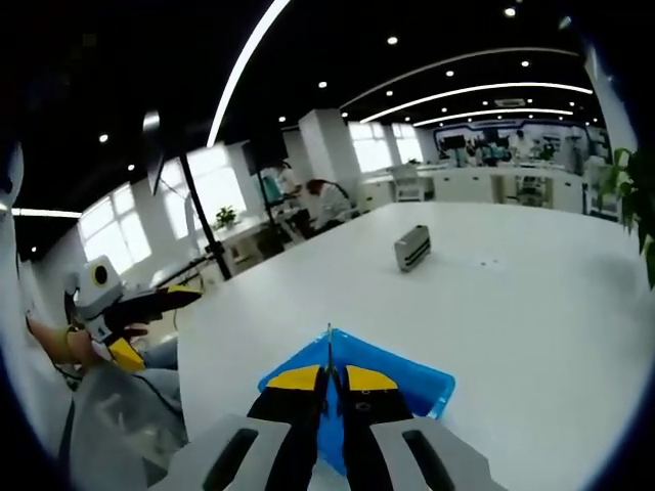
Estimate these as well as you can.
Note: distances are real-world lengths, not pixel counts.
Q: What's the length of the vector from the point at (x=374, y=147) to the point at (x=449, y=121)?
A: about 101.9 inches
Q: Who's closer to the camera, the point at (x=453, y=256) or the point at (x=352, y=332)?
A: the point at (x=352, y=332)
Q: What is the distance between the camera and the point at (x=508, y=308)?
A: about 9.6 inches
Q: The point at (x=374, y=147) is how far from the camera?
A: about 194.6 inches
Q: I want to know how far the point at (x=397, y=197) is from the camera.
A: about 114.2 inches
